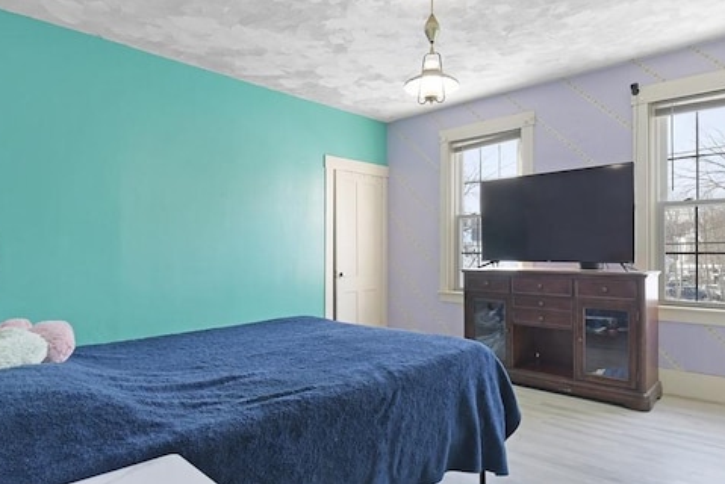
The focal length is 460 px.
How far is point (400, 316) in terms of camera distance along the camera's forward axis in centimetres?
556

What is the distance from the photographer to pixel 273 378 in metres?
1.70

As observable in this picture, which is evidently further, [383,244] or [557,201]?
[383,244]

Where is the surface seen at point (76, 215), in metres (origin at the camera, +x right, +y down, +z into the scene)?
(-1.99, -0.18, 3.38)

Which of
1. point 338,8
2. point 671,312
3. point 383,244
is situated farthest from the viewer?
point 383,244

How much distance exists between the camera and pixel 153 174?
376cm

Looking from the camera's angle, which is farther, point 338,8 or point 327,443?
point 338,8

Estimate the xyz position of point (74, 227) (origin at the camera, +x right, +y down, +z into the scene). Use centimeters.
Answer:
(-200, -10, 337)

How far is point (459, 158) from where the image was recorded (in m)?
5.12

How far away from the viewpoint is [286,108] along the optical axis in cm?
468

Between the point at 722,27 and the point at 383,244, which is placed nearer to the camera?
the point at 722,27

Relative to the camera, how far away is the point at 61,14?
316 cm

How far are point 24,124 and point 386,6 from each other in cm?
248

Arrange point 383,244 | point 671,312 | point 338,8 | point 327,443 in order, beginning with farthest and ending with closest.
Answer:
point 383,244 > point 671,312 > point 338,8 > point 327,443

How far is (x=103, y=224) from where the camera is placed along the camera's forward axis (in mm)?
3498

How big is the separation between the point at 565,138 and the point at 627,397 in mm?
2275

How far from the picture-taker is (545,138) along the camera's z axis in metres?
4.32

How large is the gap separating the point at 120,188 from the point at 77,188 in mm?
273

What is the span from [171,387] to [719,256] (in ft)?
12.7

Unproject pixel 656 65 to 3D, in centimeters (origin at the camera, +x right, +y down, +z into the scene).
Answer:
(241, -144, 368)

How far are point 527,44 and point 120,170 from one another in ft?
10.6

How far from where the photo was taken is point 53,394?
1148 mm

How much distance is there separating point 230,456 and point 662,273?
12.3 feet
